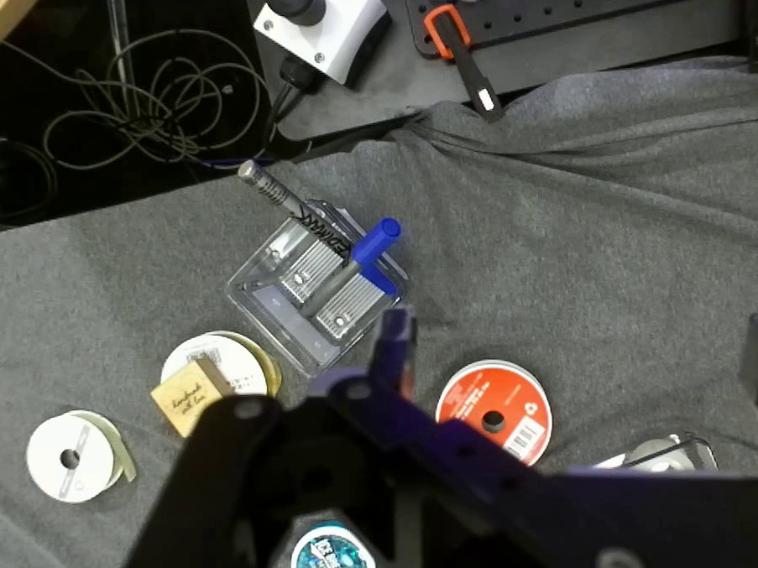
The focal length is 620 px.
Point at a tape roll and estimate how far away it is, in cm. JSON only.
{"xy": [77, 453], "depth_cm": 59.7}
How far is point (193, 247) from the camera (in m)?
0.58
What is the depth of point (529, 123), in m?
0.51
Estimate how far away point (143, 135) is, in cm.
145.0
